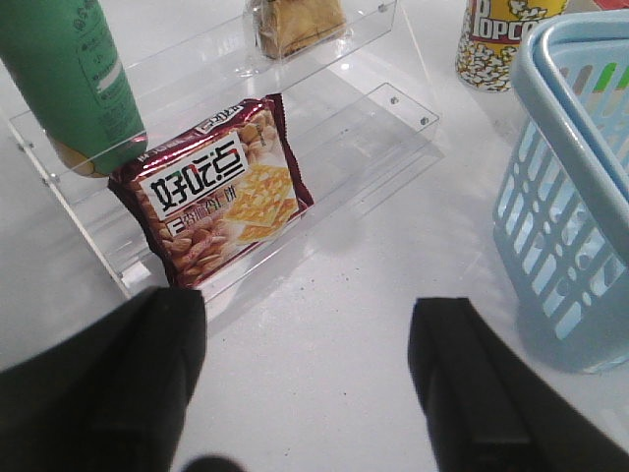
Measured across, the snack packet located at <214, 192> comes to 13 cm.
